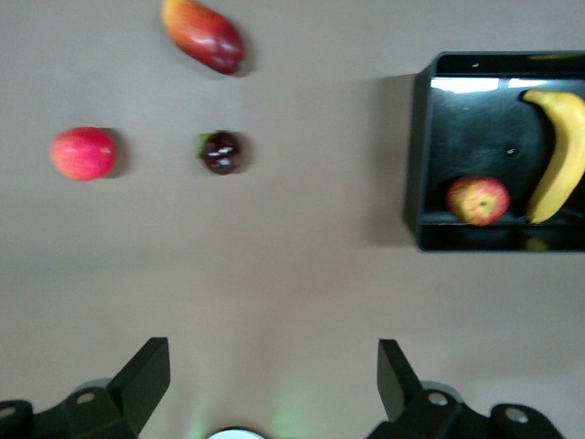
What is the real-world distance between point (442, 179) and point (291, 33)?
305 millimetres

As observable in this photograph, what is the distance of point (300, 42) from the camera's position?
19.20 inches

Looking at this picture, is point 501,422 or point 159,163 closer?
point 501,422

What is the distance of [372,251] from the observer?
570 millimetres

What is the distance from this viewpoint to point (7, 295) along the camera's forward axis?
61.3 cm

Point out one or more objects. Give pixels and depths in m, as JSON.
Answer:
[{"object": "banana", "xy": [558, 155], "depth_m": 0.495}, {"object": "apple", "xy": [477, 198], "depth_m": 0.473}]

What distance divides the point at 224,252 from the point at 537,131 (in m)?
0.506

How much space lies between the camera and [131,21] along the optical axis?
19.16 inches

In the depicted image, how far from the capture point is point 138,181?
1.802 ft

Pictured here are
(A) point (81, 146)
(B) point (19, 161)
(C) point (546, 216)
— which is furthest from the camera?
(B) point (19, 161)

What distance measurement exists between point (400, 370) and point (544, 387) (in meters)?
0.698

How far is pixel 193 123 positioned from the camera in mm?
522

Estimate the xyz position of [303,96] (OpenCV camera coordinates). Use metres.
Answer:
(0.011, -0.182, 0.508)

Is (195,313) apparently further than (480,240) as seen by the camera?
Yes

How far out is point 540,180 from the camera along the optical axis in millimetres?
528

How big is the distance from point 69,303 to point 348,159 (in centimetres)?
53.6

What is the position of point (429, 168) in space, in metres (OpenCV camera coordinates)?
(0.201, -0.082, 0.530)

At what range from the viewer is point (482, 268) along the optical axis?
1.882 ft
